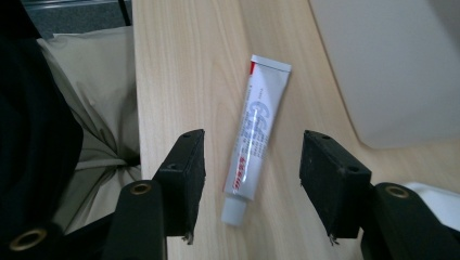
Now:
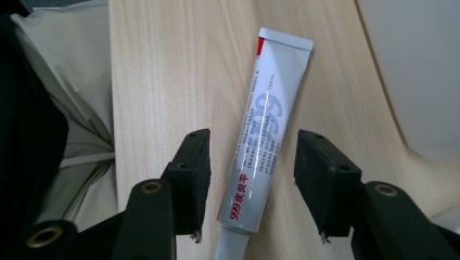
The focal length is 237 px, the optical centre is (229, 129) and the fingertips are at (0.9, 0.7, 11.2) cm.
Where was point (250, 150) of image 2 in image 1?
[246, 140]
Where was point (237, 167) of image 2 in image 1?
[237, 152]
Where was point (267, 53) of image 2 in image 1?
[257, 73]
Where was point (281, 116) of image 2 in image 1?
[268, 117]
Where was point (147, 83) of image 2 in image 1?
[165, 94]
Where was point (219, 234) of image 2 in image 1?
[225, 202]
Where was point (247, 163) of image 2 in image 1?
[245, 149]
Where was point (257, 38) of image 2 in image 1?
[250, 62]
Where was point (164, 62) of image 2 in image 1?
[178, 78]
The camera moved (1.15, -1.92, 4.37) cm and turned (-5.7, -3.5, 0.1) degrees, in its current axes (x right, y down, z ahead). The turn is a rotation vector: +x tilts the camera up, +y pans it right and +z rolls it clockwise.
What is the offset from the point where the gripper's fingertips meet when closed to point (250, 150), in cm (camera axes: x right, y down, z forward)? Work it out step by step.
In image 1: (246, 140)
Lens distortion: small
Without the rotation = (246, 140) rotated by (5.7, 3.5, -0.1) degrees = (261, 116)
Shift in y = 116 - 150 = -34 px
Pixels from centre = 116 - 129 = -13 px
Depth = (focal length * move down - pixels from centre * move ahead) / shift = (237 * (-1.92) - (-13) * 4.37) / (-34) = (-455.04 - (-56.81)) / (-34) = -398.23 / (-34) = 11.7 cm
Right of the camera = (x - centre x) * depth / focal length = (250 - 229) * 11.7 / 237 = 1.0 cm
Down from the camera = (y - centre y) * depth / focal length = (150 - 129) * 11.7 / 237 = 1.0 cm
Offset = (right, down, depth) - fingertips = (1.0, 1.0, 11.7) - (0.9, 0.7, 11.2) = (0.1, 0.3, 0.5) cm
Between the fingers? yes
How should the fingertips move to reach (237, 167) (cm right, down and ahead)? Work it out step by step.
In image 1: (237, 152)
Lens distortion: small
Without the rotation = (237, 152) rotated by (5.7, 3.5, -0.1) degrees = (252, 128)
Shift in y = 128 - 167 = -39 px
Pixels from centre = 128 - 129 = -1 px
Depth = (focal length * move down - pixels from centre * move ahead) / shift = (237 * (-1.92) - (-1) * 4.37) / (-39) = (-455.04 - (-4.37)) / (-39) = -450.67 / (-39) = 11.6 cm
Right of the camera = (x - centre x) * depth / focal length = (237 - 229) * 11.6 / 237 = 0.4 cm
Down from the camera = (y - centre y) * depth / focal length = (167 - 129) * 11.6 / 237 = 1.9 cm
Offset = (right, down, depth) - fingertips = (0.4, 1.9, 11.6) - (0.9, 0.7, 11.2) = (-0.5, 1.2, 0.4) cm
Between the fingers? maybe
